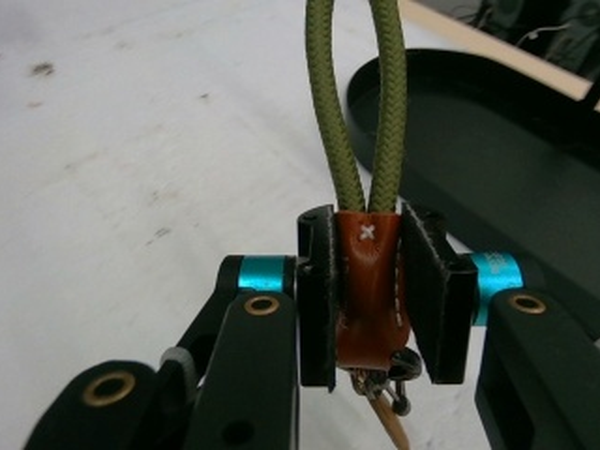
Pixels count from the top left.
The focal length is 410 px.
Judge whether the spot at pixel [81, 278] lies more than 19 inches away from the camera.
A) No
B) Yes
A)
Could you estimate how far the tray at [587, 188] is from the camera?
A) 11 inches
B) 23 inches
A)
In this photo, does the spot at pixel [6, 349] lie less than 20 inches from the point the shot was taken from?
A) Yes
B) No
A)
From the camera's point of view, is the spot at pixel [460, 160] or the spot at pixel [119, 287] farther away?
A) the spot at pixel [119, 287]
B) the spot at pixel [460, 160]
B)
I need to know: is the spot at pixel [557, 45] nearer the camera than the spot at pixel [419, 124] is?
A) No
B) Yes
A)
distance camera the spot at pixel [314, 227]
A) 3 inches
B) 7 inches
A)
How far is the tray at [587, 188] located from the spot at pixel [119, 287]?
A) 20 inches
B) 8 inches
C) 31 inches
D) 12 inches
D)
